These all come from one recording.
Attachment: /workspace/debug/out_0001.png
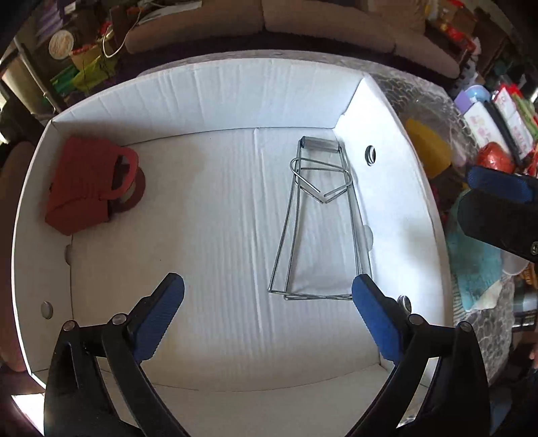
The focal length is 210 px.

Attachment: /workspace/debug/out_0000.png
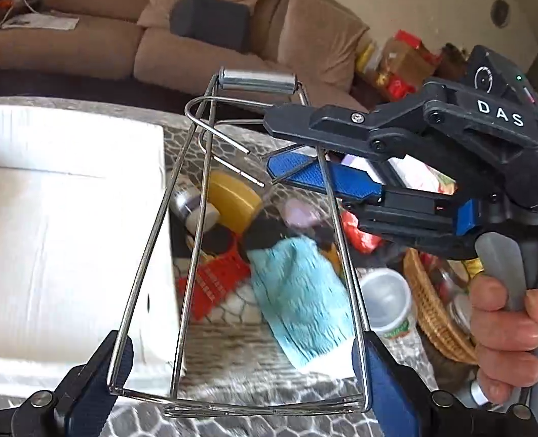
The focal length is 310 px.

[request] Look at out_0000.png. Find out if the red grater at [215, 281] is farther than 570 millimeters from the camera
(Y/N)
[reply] N.
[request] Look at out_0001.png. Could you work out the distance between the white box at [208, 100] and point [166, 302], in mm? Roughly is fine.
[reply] The distance is about 191 millimeters.
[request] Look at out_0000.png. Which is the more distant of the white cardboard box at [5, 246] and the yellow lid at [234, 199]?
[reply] That's the yellow lid.
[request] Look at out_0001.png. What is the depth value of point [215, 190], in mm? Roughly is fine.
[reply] 213 millimeters from the camera.
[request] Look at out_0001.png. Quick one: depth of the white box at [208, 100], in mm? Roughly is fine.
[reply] Its depth is about 186 millimeters.
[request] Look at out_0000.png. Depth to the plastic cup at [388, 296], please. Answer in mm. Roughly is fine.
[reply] Roughly 391 millimeters.
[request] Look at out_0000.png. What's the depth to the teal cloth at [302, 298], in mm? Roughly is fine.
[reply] Its depth is about 394 millimeters.
